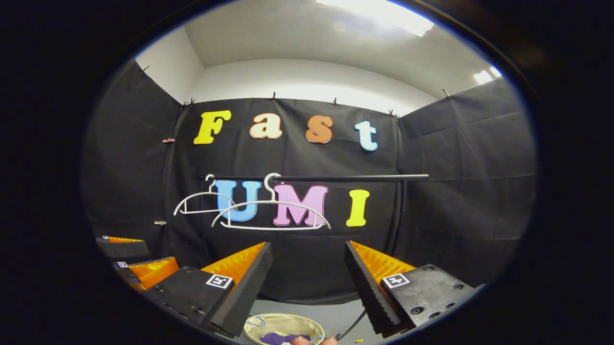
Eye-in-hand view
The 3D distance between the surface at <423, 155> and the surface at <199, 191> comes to 164.5 cm.
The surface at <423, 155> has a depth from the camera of 91.4 cm.
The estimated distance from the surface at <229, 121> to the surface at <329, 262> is 141.0 cm.
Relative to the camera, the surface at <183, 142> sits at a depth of 82.6 cm.
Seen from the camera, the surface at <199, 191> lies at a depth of 84.4 cm.
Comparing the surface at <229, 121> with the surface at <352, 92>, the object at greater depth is the surface at <352, 92>.
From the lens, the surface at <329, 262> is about 98.2 cm away.
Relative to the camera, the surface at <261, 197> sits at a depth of 94.9 cm.
